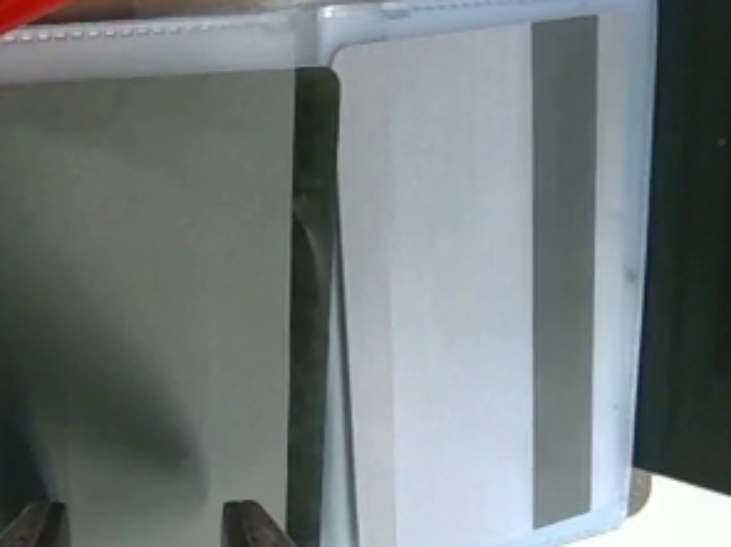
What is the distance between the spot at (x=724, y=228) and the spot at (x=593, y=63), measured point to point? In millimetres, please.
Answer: 34 mm.
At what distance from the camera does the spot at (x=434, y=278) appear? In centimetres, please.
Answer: 17.2 cm.
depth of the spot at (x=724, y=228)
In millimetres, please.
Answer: 185 mm.
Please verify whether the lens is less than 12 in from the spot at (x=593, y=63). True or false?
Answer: True.
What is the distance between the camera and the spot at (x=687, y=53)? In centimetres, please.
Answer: 18.5 cm.
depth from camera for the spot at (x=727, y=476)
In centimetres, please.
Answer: 19.2 cm.
